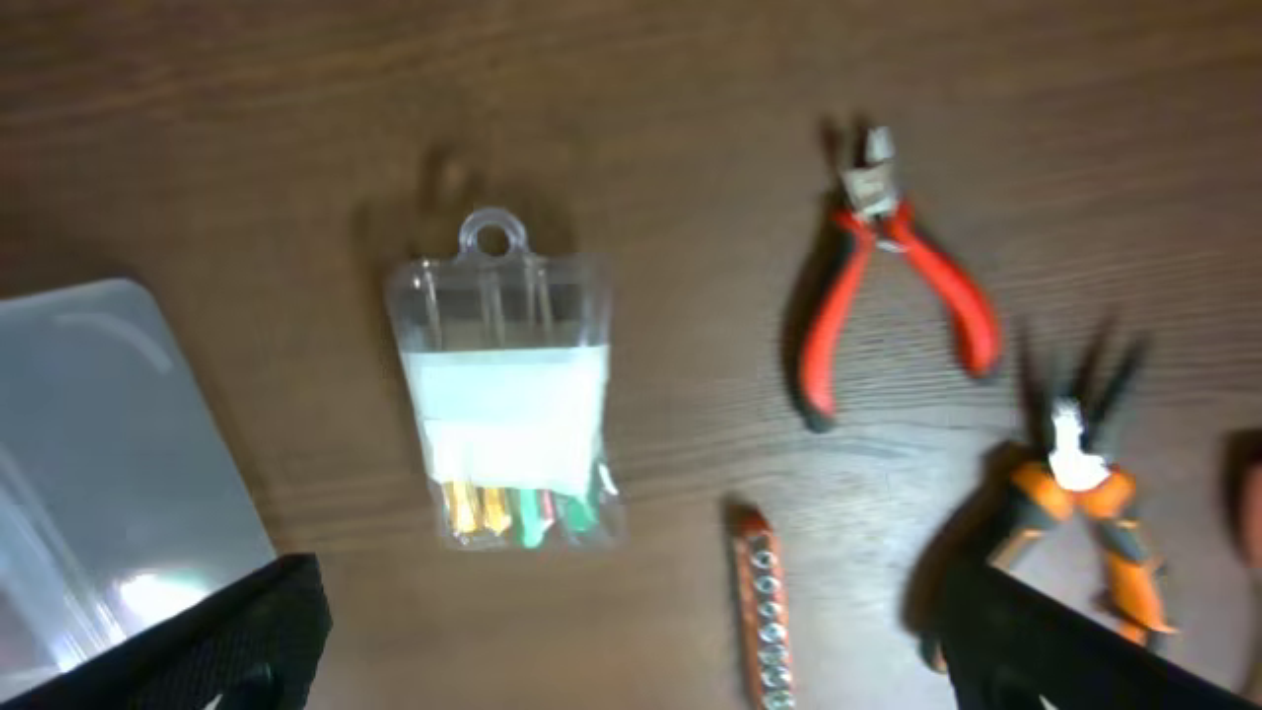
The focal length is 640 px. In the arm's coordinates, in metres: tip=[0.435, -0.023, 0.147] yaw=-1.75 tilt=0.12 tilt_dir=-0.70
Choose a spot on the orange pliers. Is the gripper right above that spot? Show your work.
Orange pliers: pixel (874, 219)
Where the gripper would land: (604, 328)
Offset right in the image ≈ 0.095 m
Offset up in the image ≈ 0.037 m
Image right, in the arm's axes = (cos(yaw), sin(yaw)) = (cos(-1.75), sin(-1.75)) = (-0.178, -0.984)
Image up, in the arm's axes = (-sin(yaw), cos(yaw)) = (0.984, -0.178)
Move = offset right × image right + offset up × image up = 0.095 × (-0.178, -0.984) + 0.037 × (0.984, -0.178) = (0.019, -0.100) m
Target = tip + move = (0.435, -0.023) + (0.019, -0.100) = (0.454, -0.123) m
Distance to move = √(0.019² + (-0.100)²) = 0.102 m
Lined up (within 0.02 m)? 0.102 ≥ 0.02, so no
